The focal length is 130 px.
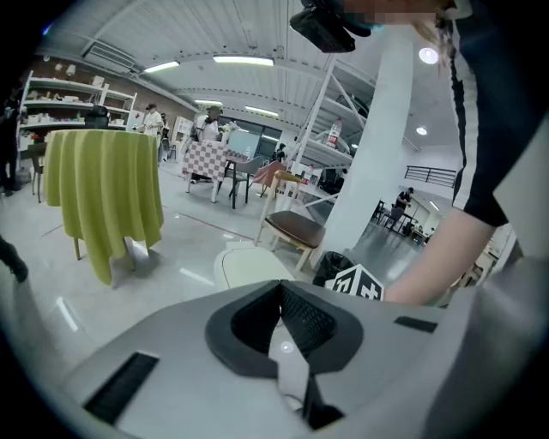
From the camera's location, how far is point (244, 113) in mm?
4141

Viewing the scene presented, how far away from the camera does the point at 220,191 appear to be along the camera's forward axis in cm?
227.8

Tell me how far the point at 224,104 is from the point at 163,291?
6075 millimetres

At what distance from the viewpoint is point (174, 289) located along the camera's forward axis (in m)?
0.55

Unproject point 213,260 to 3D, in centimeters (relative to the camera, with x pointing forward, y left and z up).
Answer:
(85.3, 45.4, -29.9)

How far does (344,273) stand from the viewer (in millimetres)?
197

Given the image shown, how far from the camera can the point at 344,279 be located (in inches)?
7.23

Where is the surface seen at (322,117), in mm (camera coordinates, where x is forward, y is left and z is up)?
(1220, -514, 1157)

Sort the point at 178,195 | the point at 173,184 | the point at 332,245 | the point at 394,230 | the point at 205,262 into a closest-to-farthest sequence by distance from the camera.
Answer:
the point at 205,262 → the point at 332,245 → the point at 178,195 → the point at 173,184 → the point at 394,230

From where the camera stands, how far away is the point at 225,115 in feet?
14.21

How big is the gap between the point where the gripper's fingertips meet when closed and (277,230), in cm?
59.1

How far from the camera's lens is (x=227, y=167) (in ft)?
5.28

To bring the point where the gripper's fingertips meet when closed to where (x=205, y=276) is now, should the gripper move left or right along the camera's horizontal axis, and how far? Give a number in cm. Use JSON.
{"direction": "left", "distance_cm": 45.1}

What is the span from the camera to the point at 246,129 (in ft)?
14.68

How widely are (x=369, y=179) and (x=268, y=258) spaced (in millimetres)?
944

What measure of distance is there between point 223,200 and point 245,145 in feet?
12.49

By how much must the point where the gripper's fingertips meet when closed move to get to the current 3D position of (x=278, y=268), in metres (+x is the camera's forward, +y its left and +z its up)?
(0.316, 0.003, -0.118)

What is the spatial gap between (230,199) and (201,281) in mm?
1597

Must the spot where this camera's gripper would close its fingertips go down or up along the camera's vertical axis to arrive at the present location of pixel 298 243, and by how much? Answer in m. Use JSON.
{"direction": "down", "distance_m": 0.078}

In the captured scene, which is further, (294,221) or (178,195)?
(178,195)

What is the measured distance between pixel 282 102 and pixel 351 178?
13.679 ft

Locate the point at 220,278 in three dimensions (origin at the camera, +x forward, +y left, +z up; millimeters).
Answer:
(321, 155, -163)

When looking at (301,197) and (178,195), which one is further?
(301,197)

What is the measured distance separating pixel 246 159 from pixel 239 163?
63.3 centimetres

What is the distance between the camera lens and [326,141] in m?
1.12

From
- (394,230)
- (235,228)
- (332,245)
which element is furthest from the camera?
(394,230)
